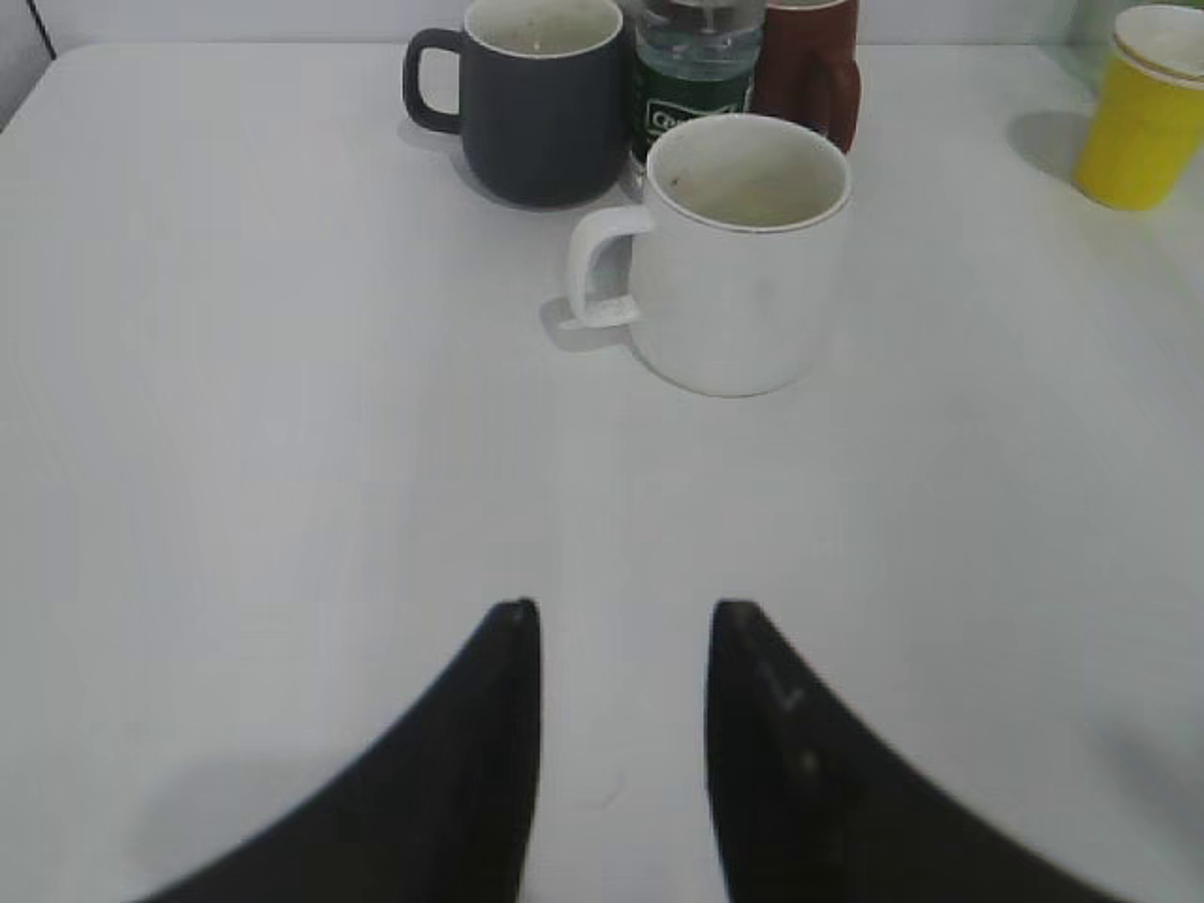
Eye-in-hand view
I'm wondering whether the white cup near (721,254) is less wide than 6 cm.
No.

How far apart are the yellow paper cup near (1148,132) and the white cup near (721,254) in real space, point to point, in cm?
26.6 cm.

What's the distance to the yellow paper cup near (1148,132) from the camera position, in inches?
18.2 in.

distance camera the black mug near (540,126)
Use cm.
44.6 cm.

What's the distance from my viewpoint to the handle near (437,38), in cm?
47.0 cm.

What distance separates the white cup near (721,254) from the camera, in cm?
34.8 cm.

